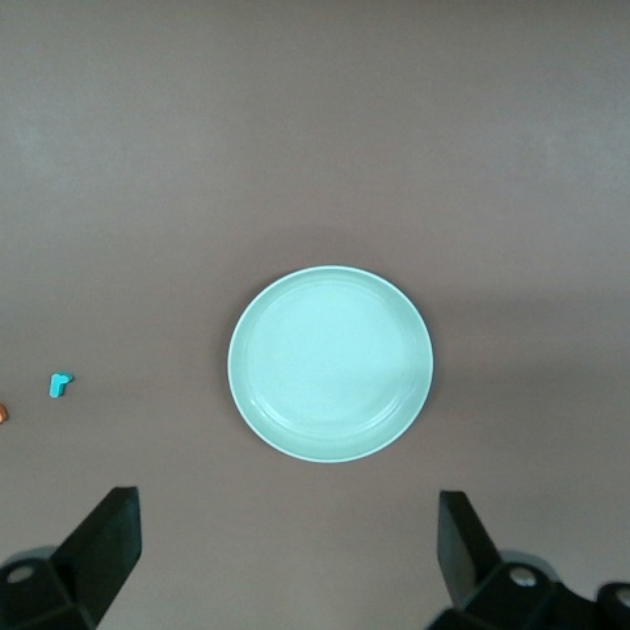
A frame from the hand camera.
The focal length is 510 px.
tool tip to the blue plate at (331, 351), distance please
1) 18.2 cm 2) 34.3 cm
2
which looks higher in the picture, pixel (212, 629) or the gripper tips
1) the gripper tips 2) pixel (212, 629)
1
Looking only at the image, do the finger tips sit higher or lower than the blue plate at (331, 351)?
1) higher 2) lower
2
